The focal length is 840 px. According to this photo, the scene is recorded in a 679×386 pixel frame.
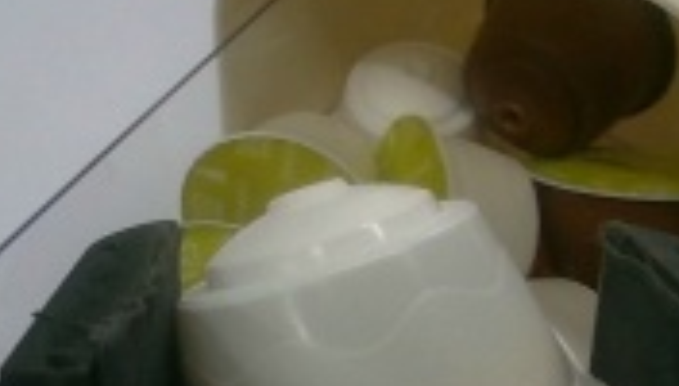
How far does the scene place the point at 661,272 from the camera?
3.49 inches

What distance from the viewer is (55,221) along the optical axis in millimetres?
170

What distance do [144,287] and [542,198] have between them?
133 mm

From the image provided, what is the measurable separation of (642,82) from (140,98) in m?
0.299

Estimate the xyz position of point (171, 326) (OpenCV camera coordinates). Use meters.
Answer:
(-0.018, 0.014, 0.089)

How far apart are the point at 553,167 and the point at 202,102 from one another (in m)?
0.085

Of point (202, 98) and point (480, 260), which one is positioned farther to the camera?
point (202, 98)

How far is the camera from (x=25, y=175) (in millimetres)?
392

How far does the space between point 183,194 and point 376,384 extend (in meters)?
0.126

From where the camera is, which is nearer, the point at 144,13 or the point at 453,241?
the point at 453,241

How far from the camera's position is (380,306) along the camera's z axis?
8.4cm

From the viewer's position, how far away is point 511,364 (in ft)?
0.285

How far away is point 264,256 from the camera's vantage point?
0.090m

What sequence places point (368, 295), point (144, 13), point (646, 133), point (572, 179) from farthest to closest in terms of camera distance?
point (144, 13), point (646, 133), point (572, 179), point (368, 295)

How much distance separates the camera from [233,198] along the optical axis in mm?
201

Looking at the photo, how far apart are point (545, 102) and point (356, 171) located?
4.8 cm

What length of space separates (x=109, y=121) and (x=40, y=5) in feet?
0.397

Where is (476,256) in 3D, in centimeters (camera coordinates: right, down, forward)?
(1.5, 0.7, 9.0)

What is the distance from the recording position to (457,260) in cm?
8.9

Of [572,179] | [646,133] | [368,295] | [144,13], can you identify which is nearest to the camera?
[368,295]

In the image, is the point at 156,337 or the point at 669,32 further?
the point at 669,32

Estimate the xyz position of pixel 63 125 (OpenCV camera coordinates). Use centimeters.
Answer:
(-14.0, -3.4, 42.1)

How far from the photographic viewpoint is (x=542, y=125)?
0.202 meters
